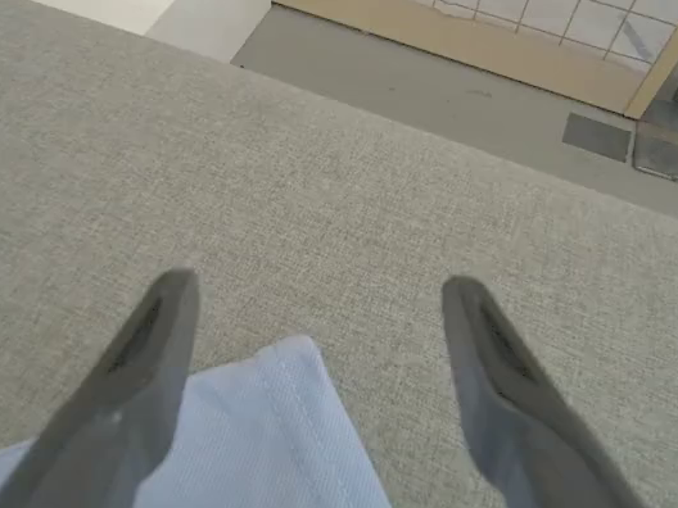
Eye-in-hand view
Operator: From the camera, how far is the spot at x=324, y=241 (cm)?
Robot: 20.5 centimeters.
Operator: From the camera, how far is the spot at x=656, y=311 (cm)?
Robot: 20.7 centimeters.
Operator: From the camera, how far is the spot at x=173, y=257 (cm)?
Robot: 19.3 centimeters.
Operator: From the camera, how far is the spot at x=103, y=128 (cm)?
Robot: 22.4 centimeters.
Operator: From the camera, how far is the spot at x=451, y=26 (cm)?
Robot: 74.8 centimeters.
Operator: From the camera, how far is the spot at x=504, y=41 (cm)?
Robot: 73.8 centimeters.
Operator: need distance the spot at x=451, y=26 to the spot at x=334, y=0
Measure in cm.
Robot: 15.1 centimeters.
